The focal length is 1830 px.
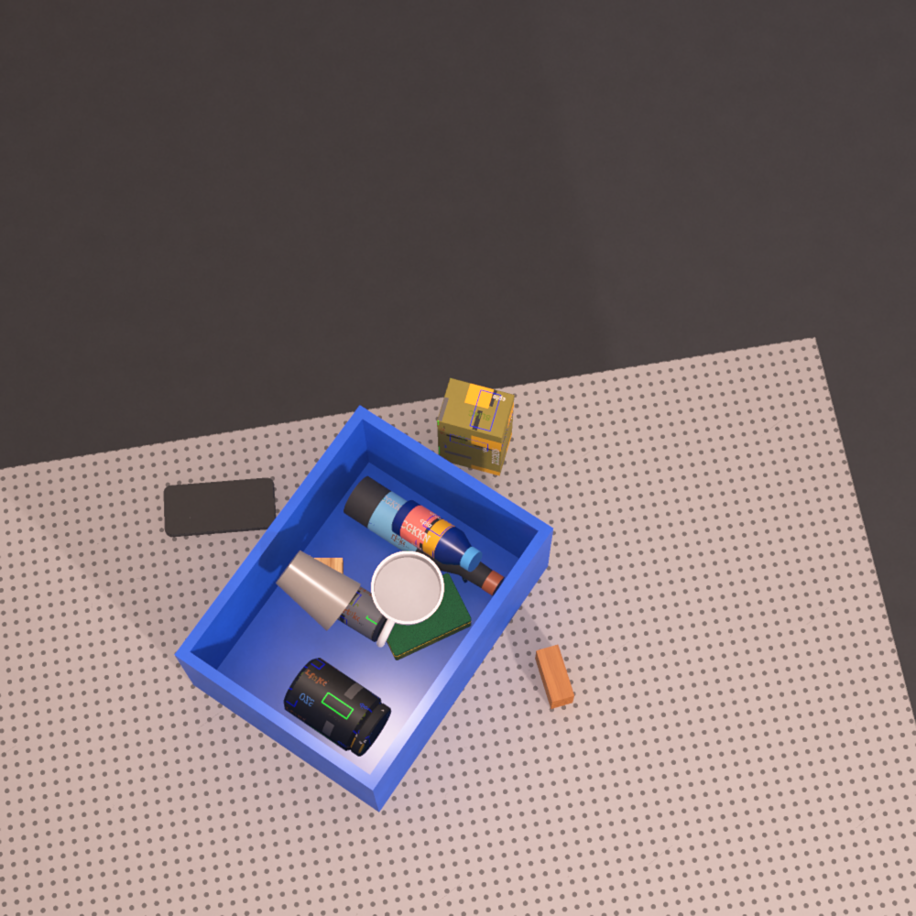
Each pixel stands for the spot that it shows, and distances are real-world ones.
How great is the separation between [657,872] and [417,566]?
497mm

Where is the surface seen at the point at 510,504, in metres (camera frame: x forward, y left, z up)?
(2.327, -0.067, -0.059)

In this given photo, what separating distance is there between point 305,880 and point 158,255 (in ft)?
4.628

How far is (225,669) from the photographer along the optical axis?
7.963 feet

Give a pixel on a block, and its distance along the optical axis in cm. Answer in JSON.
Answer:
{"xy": [554, 676], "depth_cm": 237.9}

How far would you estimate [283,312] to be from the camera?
3.311 meters

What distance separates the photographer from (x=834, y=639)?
2.439 meters

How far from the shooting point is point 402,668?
2.426m

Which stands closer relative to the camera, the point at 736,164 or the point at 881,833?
the point at 881,833

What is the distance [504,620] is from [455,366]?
0.959m

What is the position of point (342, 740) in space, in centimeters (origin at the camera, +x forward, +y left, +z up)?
(233.2, 14.8, -36.1)

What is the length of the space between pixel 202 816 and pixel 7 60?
1.746 meters

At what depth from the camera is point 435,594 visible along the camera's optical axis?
2.367 m

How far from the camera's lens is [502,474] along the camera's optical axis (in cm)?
252.1

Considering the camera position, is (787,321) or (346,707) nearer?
(346,707)

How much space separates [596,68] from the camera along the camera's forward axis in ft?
11.419

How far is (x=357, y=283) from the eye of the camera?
333.0 cm

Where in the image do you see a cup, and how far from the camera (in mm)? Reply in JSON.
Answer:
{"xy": [317, 588], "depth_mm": 2273}

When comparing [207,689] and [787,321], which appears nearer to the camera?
[207,689]
